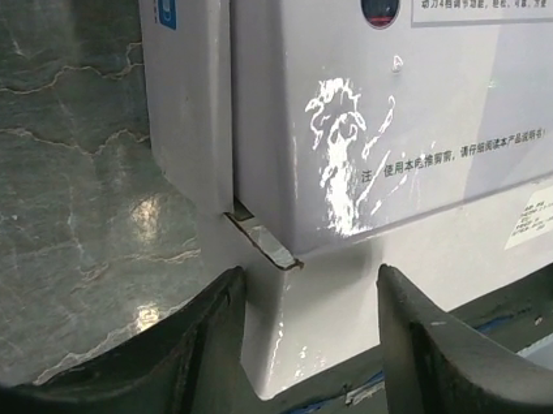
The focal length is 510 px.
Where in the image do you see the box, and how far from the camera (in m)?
(414, 94), 0.139 m

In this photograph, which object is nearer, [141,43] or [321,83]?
[321,83]

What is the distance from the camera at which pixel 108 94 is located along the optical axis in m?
0.181

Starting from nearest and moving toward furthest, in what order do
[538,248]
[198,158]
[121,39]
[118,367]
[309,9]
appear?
1. [118,367]
2. [309,9]
3. [198,158]
4. [121,39]
5. [538,248]

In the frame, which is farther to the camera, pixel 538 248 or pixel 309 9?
pixel 538 248

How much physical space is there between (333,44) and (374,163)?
0.114 feet

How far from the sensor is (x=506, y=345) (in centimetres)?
43.5

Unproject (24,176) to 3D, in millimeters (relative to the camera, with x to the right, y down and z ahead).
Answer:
(-84, -10, 177)

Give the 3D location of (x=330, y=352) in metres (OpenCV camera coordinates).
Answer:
(0.018, 0.047, 0.165)

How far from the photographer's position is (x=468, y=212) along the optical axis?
169 mm

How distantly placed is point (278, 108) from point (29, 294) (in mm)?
131

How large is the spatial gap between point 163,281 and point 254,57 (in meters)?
0.130

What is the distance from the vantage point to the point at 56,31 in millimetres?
165

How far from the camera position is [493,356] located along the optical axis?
7.9cm

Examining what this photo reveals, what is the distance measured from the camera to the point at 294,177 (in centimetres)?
12.7

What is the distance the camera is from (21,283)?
19.2 centimetres

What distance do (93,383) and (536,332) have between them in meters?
0.485

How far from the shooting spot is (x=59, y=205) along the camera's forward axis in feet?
0.616
